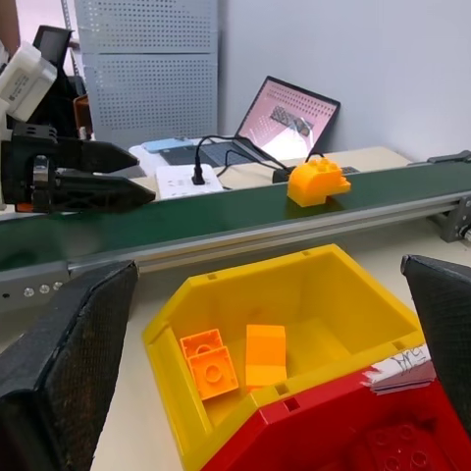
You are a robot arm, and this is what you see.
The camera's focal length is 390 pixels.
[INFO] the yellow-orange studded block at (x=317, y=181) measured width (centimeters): 6.2
